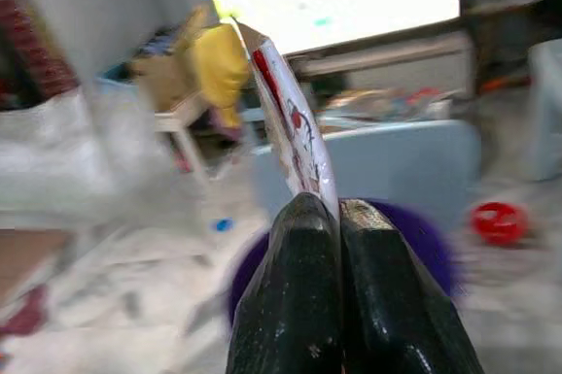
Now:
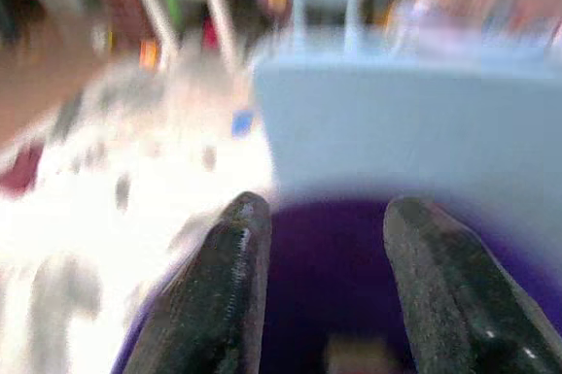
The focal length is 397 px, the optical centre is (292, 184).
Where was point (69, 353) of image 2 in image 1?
out of view
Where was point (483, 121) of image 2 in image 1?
[367, 158]
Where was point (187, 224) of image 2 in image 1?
[195, 313]
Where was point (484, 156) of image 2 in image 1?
[374, 176]
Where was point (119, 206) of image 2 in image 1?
[131, 315]
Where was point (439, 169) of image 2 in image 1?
[355, 190]
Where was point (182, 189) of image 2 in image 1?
[184, 287]
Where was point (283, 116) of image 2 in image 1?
[264, 183]
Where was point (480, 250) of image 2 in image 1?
on the gripper
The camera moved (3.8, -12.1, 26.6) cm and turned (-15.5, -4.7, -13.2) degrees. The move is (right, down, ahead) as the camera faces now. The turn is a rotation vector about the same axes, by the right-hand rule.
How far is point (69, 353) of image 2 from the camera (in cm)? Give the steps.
In image 1: out of view, so can't triangulate
Depth by eye ≈ 88.3 cm
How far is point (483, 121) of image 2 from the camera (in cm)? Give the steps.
In image 1: (367, 158)
Lens distortion: small
Without the rotation = (367, 158) rotated by (15.5, 4.7, 13.2) degrees = (423, 68)
Disparity in x = 423 − 483 = -60 px
Pixels from centre = 423 − 292 = 131 px
Depth = (focal length × move right − pixels from centre × move ahead) / disparity = (397 × 3.8 − 131 × 26.6) / (-60) = (1508.6 − 3484.6) / (-60) = -1976 / (-60) = 32.9 cm
